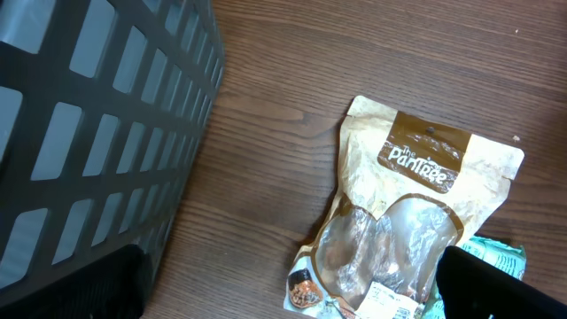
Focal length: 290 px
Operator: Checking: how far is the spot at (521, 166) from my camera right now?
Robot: That's 29.1cm.
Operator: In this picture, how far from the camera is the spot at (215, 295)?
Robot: About 30.1cm.
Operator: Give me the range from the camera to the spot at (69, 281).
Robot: Looks like 6.7cm.
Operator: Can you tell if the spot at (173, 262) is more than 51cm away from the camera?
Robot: no
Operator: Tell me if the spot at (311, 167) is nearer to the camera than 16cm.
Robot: no
